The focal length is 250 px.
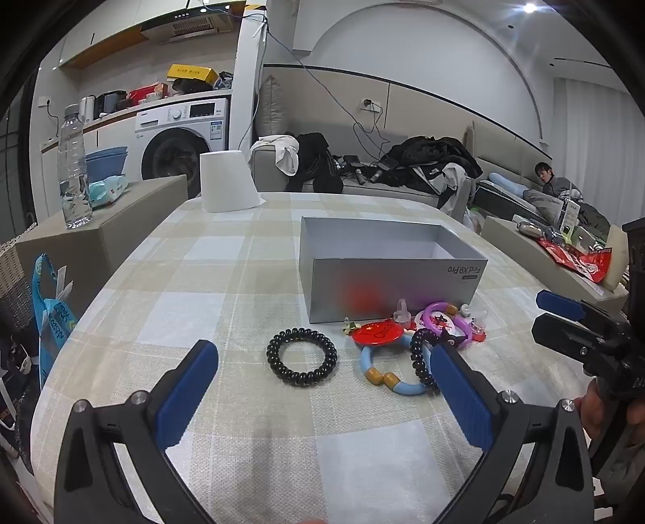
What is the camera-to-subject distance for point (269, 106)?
120.3cm

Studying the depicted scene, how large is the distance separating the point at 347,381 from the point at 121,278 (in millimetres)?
284

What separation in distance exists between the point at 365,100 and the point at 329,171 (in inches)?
35.58

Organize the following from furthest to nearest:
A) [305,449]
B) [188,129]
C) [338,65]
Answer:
[338,65] > [188,129] > [305,449]

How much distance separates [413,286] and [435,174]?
1.436m

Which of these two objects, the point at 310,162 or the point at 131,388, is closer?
the point at 131,388

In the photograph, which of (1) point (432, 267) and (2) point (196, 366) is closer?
(2) point (196, 366)

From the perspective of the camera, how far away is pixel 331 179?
124.1cm

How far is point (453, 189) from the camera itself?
51.17 inches

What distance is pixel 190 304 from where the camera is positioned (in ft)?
0.708

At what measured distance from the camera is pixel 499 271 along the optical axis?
0.346 meters

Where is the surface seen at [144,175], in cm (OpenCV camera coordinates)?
(-105.5, -59.6, 110.9)

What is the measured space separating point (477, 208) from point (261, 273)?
217.7 centimetres

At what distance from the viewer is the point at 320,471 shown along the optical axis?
10.6 centimetres

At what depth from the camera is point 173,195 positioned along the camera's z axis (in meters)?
0.520

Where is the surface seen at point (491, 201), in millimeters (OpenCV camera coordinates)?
(1446, -631, 1706)

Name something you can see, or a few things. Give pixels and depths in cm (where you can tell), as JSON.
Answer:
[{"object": "black coil hair tie", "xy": [302, 356]}, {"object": "tabletop", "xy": [242, 443], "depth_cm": 11.5}, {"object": "grey box", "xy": [387, 290], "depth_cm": 20.9}]

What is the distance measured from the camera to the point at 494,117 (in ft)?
5.549
